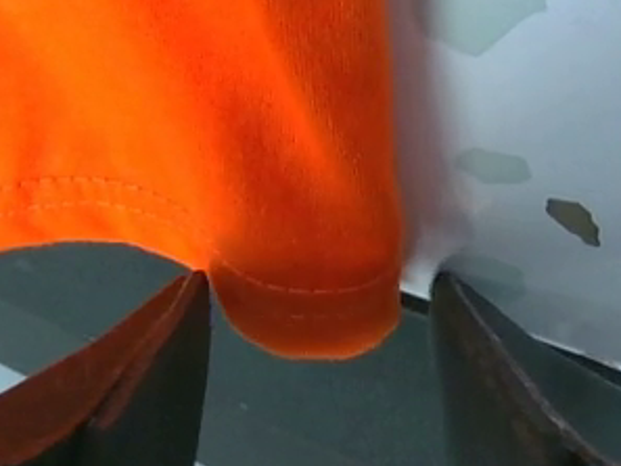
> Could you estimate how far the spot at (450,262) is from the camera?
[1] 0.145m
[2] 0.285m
1
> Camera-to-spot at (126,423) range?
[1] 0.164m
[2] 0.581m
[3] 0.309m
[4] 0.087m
4
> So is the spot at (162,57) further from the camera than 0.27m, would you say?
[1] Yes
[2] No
2
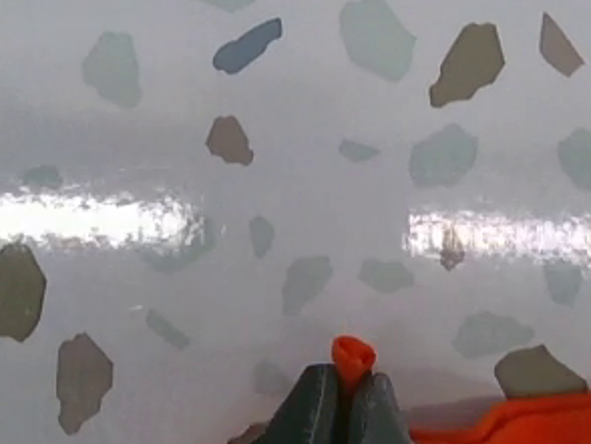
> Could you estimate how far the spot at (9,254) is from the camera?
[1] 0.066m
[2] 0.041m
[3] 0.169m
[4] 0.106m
3
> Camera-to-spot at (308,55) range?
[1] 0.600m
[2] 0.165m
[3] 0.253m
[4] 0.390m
2
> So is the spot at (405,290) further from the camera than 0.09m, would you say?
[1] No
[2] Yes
2
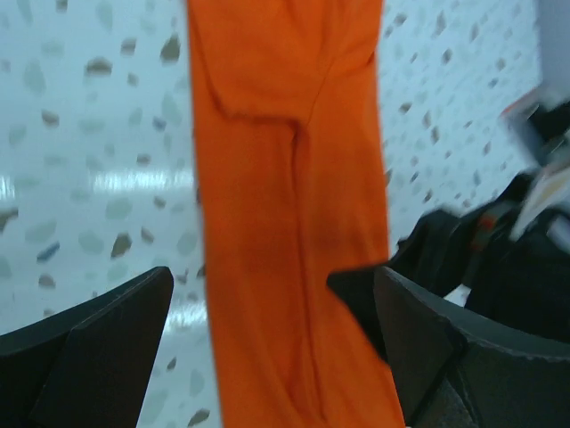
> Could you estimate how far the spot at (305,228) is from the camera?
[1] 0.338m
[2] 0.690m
1
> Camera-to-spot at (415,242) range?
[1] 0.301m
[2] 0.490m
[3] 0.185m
3
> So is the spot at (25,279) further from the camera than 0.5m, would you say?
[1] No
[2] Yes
1
